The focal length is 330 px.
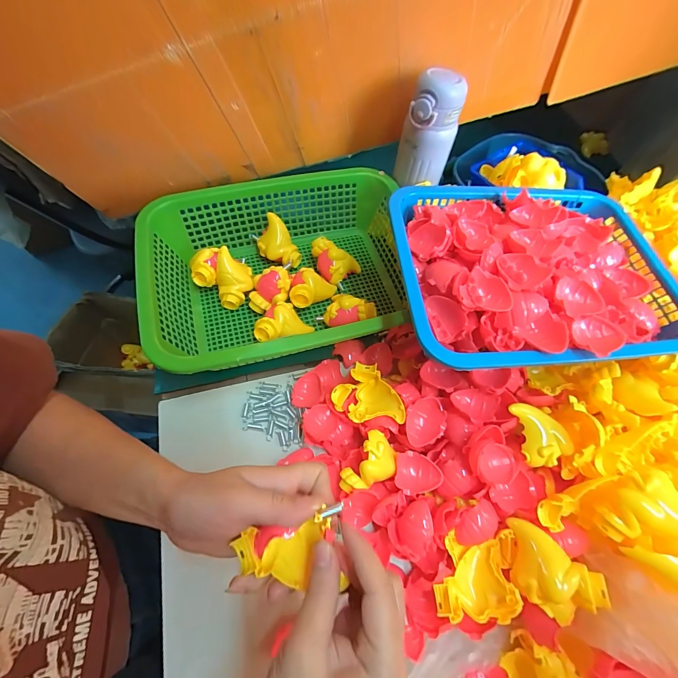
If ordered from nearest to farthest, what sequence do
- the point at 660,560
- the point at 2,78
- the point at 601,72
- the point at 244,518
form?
the point at 244,518 < the point at 660,560 < the point at 2,78 < the point at 601,72

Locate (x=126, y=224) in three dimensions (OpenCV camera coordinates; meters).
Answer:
(-0.566, -0.304, 0.889)

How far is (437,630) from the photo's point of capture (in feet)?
0.945

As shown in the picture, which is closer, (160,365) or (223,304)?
(160,365)

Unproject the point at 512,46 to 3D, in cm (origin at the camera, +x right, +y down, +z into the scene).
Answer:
(20.8, -35.0, 40.0)

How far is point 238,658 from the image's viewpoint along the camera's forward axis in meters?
0.302

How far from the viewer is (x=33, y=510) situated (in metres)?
0.230

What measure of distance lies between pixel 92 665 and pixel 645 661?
1.348 ft

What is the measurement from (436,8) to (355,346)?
386 mm

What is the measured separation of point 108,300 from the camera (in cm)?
89.0

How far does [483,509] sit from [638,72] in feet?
1.935

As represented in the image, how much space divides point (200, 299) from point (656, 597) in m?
0.536

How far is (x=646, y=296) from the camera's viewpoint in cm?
35.2

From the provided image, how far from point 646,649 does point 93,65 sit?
0.715m

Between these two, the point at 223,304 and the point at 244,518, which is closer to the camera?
the point at 244,518

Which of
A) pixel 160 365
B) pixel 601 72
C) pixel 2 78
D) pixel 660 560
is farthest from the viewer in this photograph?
pixel 601 72

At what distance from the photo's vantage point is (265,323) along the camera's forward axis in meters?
0.401

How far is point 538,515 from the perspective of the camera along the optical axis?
294 mm

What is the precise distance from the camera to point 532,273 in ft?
1.005

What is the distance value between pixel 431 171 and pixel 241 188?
259 millimetres

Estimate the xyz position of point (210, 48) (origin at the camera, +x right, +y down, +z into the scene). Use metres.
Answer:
(-0.134, -0.302, 0.346)

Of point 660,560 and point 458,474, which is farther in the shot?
point 458,474

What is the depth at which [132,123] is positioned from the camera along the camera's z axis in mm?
420
